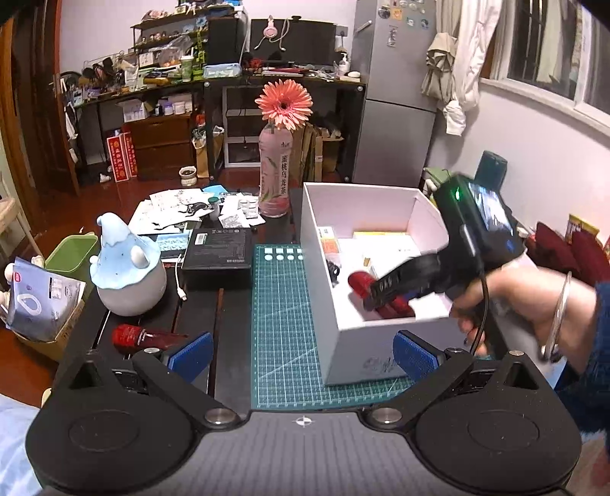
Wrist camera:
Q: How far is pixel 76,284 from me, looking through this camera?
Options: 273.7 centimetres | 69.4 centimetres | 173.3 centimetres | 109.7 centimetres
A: 69.4 centimetres
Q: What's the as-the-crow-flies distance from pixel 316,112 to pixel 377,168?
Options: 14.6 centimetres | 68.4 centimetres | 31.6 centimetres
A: 68.4 centimetres
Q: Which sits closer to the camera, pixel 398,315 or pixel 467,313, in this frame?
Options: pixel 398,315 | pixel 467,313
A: pixel 467,313
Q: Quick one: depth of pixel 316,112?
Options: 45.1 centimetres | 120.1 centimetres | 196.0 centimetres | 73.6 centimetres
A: 196.0 centimetres
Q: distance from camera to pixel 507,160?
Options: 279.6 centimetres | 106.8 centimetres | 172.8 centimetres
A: 106.8 centimetres
